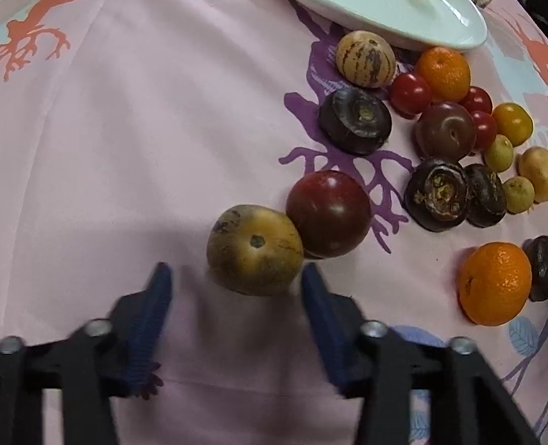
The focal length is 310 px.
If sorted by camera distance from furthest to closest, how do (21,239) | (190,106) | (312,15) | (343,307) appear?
(312,15), (190,106), (21,239), (343,307)

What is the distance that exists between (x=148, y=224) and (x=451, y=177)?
164 mm

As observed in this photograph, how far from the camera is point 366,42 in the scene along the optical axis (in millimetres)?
171

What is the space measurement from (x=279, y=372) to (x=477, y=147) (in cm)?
19.2

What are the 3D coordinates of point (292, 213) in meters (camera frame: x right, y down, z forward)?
(0.008, -0.004, 0.138)

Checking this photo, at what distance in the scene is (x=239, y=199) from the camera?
158 millimetres

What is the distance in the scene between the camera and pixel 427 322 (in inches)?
5.98

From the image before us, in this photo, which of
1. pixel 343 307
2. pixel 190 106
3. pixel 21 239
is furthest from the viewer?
pixel 190 106

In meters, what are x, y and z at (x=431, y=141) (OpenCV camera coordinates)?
(0.095, -0.045, 0.165)

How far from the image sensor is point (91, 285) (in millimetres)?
130

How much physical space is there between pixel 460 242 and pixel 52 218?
0.236 metres

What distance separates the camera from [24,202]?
0.441ft

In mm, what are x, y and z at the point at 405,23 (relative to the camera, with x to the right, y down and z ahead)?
(131, -182, 233)

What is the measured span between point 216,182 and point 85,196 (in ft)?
0.236

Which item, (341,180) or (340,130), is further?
(340,130)

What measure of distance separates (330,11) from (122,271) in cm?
22.0

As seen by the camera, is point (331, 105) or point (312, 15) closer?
point (331, 105)

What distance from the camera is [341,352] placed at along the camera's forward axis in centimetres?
7.9

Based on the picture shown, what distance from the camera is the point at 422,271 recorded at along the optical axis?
0.161m

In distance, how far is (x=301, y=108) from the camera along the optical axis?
0.598ft

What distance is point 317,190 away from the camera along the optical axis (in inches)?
5.22

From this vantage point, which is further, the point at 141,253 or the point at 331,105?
the point at 331,105
